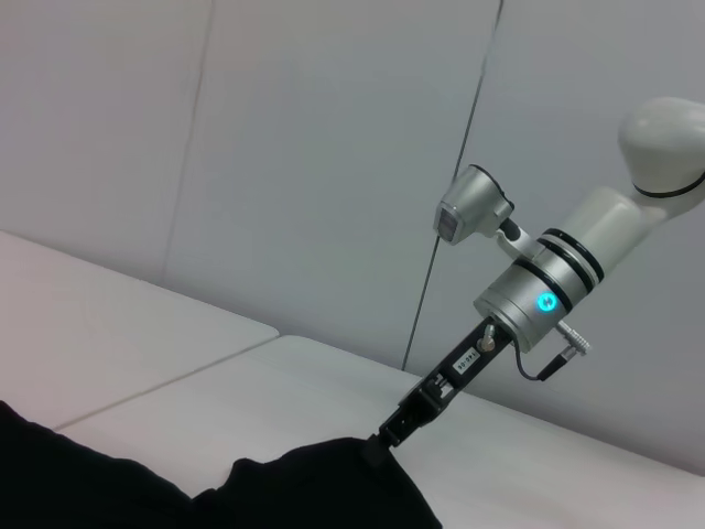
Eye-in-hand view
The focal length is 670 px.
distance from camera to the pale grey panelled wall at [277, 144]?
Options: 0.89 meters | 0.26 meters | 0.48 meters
0.89 meters
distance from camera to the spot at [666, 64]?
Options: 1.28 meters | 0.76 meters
0.76 meters
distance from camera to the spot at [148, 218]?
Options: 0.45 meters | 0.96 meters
0.96 meters
